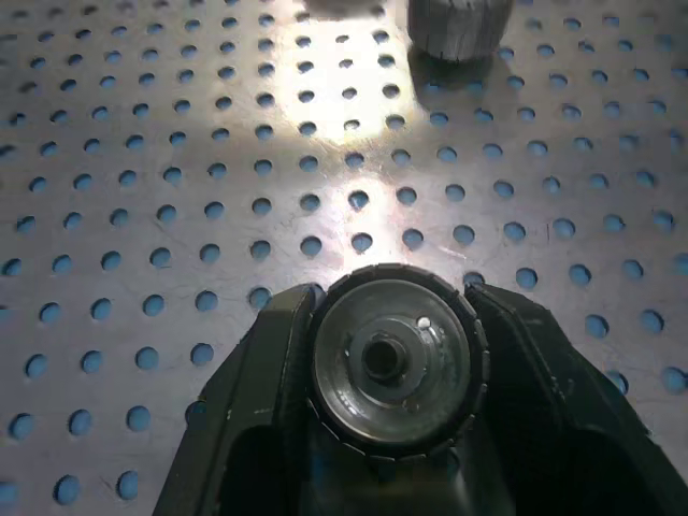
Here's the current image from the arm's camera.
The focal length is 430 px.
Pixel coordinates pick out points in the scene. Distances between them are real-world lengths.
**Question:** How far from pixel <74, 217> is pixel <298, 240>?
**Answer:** About 7.4 centimetres.

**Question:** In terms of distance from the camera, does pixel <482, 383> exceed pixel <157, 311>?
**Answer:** Nope.

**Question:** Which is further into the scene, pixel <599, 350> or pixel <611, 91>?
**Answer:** Pixel <611, 91>.

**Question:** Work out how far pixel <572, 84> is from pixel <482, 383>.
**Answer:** About 12.2 centimetres.

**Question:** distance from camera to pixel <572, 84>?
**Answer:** About 15.0 centimetres.

